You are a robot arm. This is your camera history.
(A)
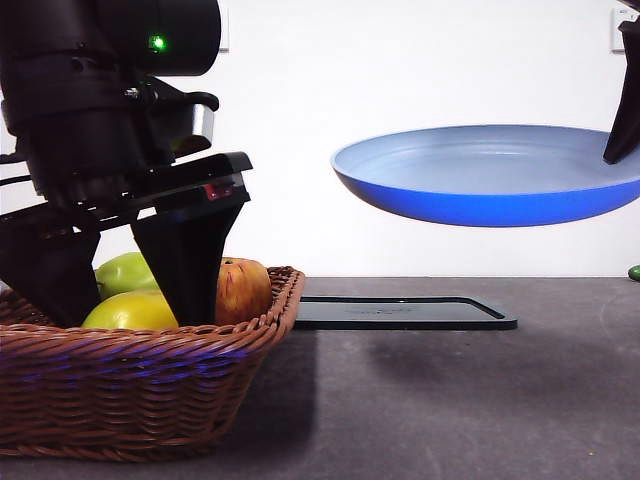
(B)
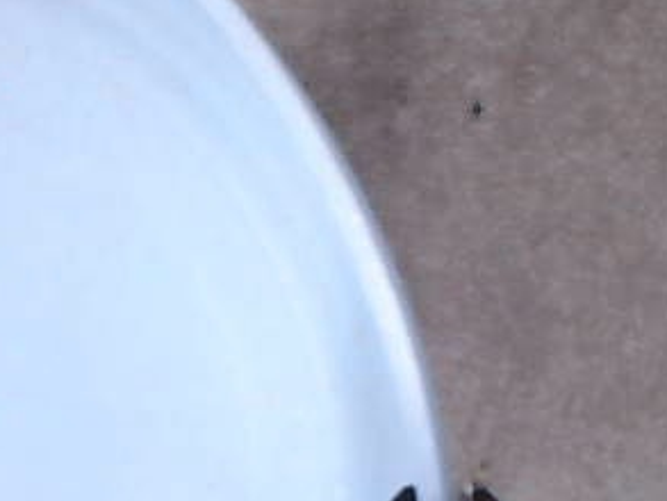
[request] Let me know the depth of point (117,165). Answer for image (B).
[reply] 16.7 centimeters.
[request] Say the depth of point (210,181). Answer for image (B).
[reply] 15.9 centimeters.
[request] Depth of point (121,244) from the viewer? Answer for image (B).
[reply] 17.0 centimeters.
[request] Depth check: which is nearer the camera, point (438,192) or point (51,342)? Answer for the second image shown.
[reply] Point (51,342).
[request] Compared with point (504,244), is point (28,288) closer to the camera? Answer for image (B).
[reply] Yes.
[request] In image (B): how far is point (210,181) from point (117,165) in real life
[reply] 1.7 centimeters.
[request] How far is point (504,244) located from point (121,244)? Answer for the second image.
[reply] 15.3 centimeters.
